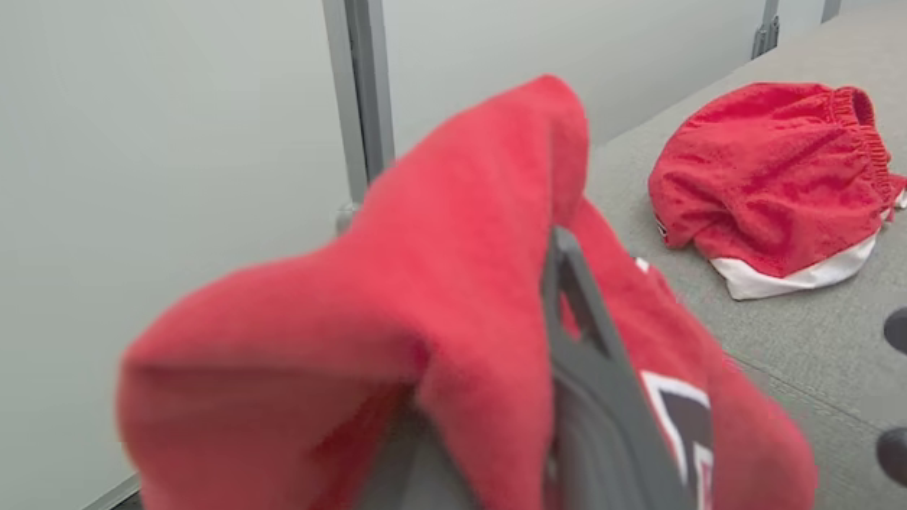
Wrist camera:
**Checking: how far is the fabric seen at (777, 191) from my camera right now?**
0.472 m

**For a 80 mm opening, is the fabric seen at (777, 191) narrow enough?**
No

